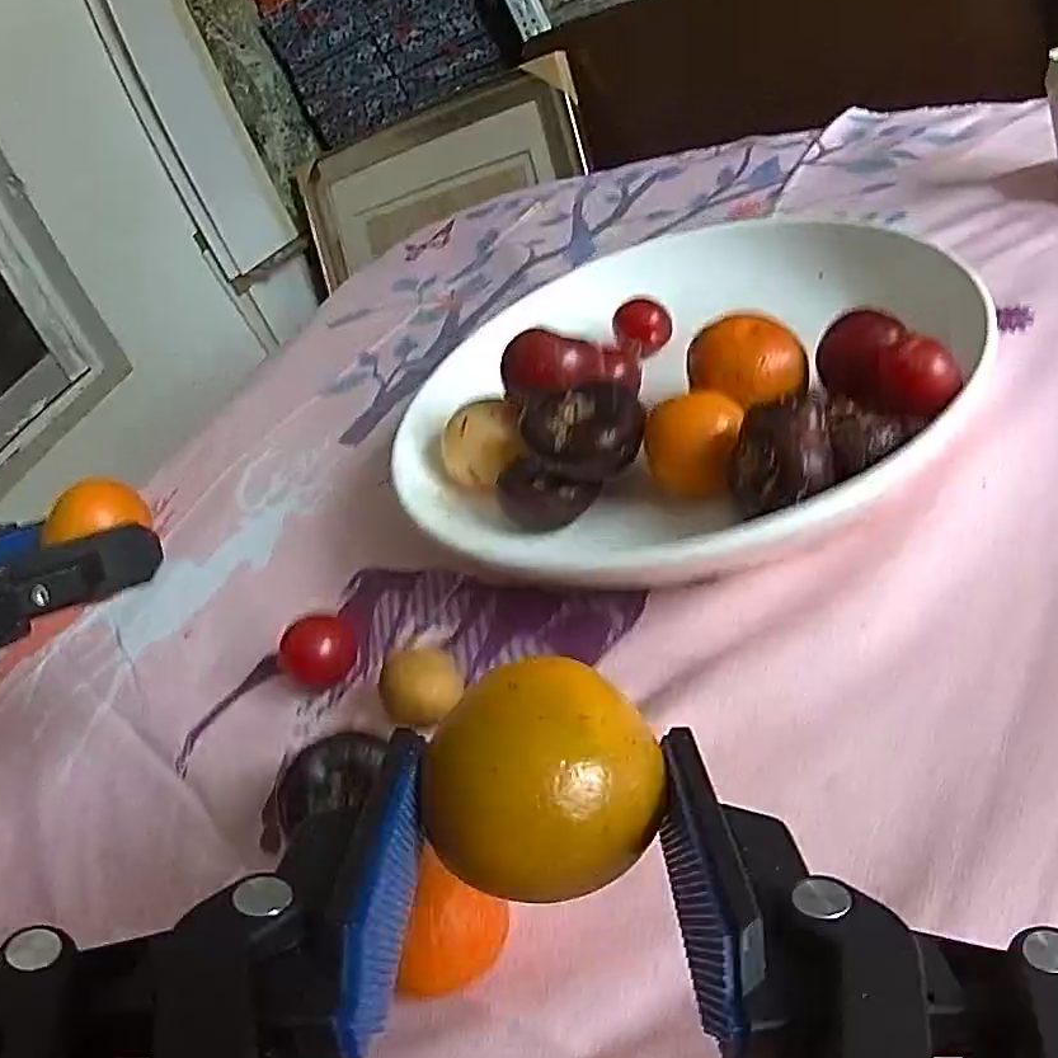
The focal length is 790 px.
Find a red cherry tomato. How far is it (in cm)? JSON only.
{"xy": [318, 653], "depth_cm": 27.7}
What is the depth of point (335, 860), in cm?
8.3
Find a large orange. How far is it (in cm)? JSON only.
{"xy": [747, 354], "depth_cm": 26.6}
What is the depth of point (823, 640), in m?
0.215
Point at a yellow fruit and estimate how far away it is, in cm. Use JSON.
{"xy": [542, 790], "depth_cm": 10.0}
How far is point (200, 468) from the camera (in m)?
0.506
